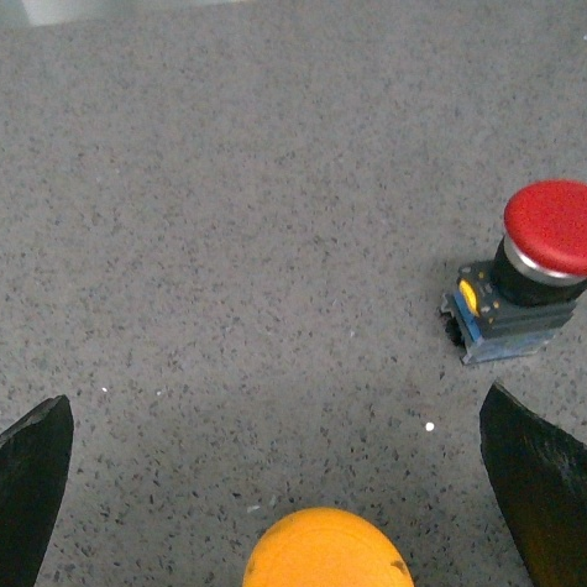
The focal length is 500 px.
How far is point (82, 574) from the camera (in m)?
0.175
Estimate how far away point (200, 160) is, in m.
0.290
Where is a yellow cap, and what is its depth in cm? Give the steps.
Position in the image: (316, 550)
Endpoints: (253, 550), (397, 550)
Apparent size = 397 − 253 = 144 px
Actual size ≈ 3.0 cm
Depth = focal length × actual size / apparent size = 500 × 3.0 / 144 = 10.4 cm
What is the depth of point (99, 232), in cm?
26.4
